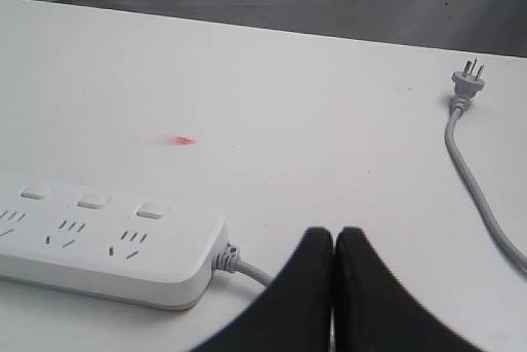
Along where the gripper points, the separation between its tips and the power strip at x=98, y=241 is 6.6 inches.
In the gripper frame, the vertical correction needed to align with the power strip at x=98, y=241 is 3.4 inches down.
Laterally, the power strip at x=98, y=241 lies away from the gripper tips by 5.4 inches to the left.
